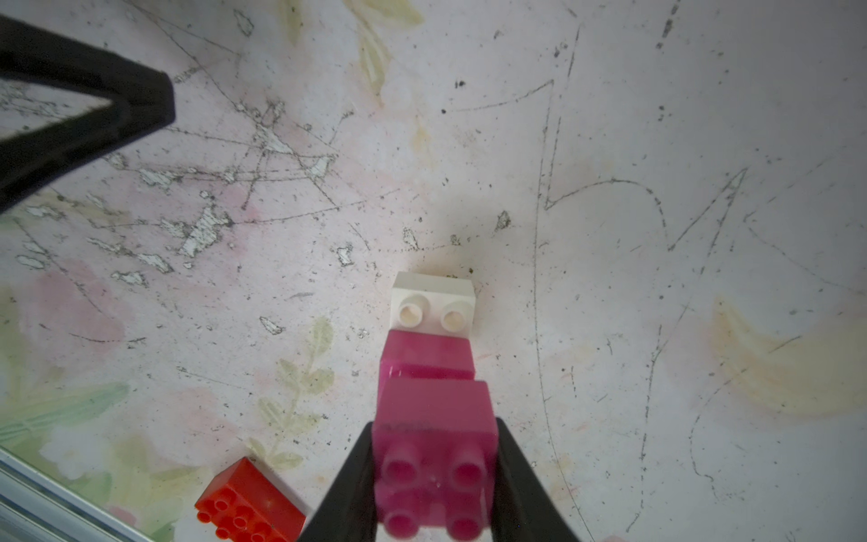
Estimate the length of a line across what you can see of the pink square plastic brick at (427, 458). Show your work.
Real span ≈ 3.1 cm
Edge pixels: (374, 457), (495, 461)
Apparent span = √((495 − 374)² + (461 − 457)²) = 121 px
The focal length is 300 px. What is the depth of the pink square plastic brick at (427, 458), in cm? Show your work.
Distance from the camera = focal length × real span ÷ apparent span = 300 × 3.1 ÷ 121 = 7.7 cm
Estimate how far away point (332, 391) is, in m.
0.193
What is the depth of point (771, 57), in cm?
14.0
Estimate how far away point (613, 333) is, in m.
0.178
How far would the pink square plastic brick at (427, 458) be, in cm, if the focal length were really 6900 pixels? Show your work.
Distance from the camera = focal length × real span ÷ apparent span = 6900 × 3.1 ÷ 121 = 176.8 cm
